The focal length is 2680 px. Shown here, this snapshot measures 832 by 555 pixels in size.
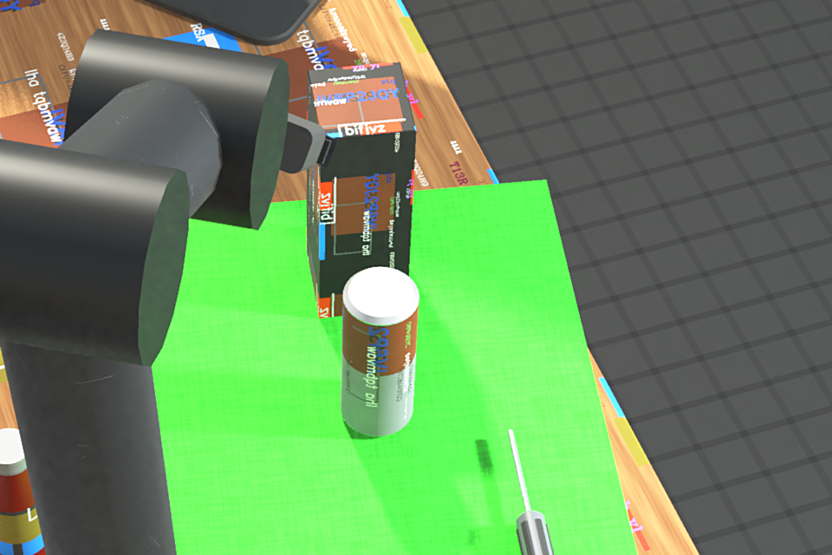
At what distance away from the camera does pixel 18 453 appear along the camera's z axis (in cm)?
178.4

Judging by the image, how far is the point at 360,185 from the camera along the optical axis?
1913 mm

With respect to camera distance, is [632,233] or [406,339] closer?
[406,339]

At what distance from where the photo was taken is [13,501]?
180.0 centimetres

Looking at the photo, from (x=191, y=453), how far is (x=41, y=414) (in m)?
0.607

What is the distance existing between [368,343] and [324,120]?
16.1 cm

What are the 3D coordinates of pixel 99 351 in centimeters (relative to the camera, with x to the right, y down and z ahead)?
(-14.7, 3.4, 124.2)

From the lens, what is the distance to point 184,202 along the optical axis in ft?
4.193

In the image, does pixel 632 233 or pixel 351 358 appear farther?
pixel 632 233

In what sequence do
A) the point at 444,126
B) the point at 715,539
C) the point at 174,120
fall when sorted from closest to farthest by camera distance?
1. the point at 174,120
2. the point at 444,126
3. the point at 715,539

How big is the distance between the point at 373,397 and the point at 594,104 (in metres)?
1.543

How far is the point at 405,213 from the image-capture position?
6.378ft

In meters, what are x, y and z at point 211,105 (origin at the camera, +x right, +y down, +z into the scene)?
(-0.108, -0.091, 1.416)

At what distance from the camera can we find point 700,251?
3.239 m

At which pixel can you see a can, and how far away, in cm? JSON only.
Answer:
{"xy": [379, 350], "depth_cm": 186.7}

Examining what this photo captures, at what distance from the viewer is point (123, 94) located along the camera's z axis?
1.407m

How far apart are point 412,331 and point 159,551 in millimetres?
440

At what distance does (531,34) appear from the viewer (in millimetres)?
3478
